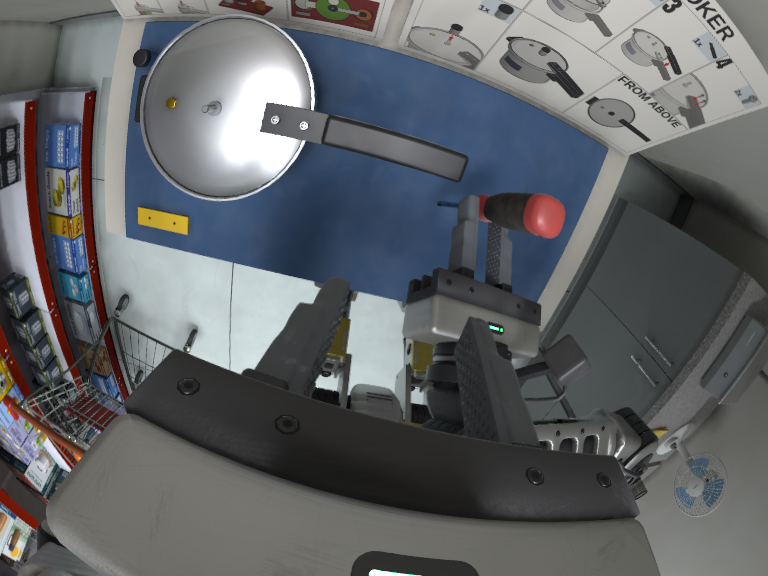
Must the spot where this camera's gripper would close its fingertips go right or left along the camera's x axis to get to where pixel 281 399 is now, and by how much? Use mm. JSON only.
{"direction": "left", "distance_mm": 29}

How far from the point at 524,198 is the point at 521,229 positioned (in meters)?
0.024

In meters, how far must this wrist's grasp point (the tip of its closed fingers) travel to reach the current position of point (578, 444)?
0.237

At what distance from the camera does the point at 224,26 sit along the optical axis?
0.782 ft

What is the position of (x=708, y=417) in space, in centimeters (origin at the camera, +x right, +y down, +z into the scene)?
(148.4, 59.2, 94.7)

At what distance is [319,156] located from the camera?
427mm

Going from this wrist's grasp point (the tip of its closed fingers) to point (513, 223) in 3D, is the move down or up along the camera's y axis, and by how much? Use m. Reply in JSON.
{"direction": "up", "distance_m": 0.061}

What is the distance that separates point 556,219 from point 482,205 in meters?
0.083

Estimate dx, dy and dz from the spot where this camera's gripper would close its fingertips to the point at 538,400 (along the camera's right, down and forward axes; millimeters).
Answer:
(93, 62, 48)

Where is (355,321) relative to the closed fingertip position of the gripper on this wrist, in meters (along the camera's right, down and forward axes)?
(-0.147, 0.149, 1.471)

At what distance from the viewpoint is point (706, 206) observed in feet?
3.766

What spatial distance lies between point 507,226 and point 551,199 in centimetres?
4.9

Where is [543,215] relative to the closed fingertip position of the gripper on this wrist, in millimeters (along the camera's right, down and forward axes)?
(100, -63, 58)

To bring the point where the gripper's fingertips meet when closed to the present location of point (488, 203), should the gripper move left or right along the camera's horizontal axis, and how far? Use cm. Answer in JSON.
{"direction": "right", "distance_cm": 7.9}

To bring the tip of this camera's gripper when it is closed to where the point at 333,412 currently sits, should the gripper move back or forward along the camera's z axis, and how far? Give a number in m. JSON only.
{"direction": "back", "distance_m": 0.090}

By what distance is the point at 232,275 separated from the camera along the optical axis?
1.466 metres

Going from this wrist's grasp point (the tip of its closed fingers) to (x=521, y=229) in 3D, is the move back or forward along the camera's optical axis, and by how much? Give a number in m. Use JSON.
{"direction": "forward", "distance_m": 0.083}

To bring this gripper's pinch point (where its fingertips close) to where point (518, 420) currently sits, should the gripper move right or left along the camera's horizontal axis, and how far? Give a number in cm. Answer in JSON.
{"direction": "right", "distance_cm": 3.1}

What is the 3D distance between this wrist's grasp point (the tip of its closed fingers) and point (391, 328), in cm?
151.4

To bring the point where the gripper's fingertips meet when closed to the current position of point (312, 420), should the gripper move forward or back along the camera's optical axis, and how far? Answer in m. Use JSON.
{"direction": "back", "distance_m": 0.094}
